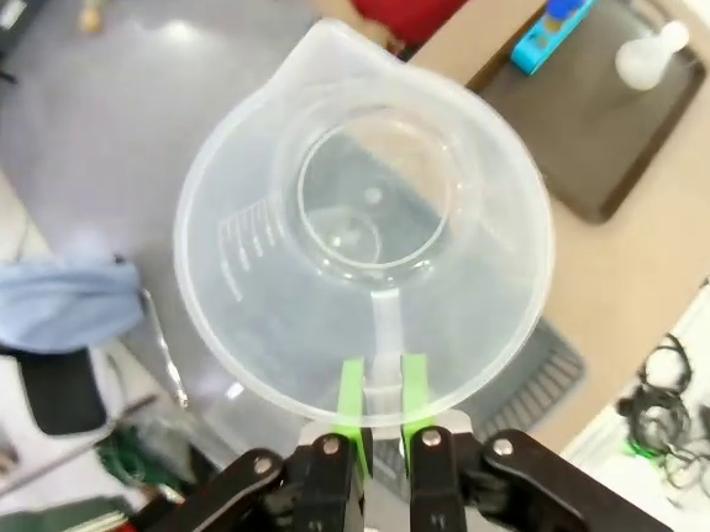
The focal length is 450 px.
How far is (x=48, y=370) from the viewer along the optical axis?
52.57 inches

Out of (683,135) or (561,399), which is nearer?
(561,399)

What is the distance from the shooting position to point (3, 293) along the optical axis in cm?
100.7

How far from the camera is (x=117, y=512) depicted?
982 millimetres

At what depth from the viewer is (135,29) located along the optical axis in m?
1.684

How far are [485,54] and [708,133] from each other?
417 millimetres

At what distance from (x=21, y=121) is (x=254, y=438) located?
2007mm

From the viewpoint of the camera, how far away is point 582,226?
2.024ft

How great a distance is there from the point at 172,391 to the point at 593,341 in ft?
5.390

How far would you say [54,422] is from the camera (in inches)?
52.57

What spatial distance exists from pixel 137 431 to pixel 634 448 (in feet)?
5.501

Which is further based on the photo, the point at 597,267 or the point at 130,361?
the point at 130,361

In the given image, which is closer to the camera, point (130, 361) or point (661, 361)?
point (661, 361)

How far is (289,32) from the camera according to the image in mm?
1587

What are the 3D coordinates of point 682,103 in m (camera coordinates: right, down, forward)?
(0.539, -0.266, 0.561)

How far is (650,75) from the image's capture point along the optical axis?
540mm

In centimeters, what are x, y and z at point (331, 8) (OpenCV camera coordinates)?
(-3.5, -40.4, 62.2)

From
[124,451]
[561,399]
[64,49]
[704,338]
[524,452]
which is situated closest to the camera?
[524,452]

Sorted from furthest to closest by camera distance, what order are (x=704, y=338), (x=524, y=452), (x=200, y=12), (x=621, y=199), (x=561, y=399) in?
(x=200, y=12), (x=704, y=338), (x=621, y=199), (x=561, y=399), (x=524, y=452)

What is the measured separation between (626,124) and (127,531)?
5.110 ft

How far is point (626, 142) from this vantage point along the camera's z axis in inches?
23.36

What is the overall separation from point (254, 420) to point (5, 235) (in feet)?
5.434

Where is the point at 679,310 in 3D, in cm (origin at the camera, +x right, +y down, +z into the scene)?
(53.3, 7.3, 59.7)
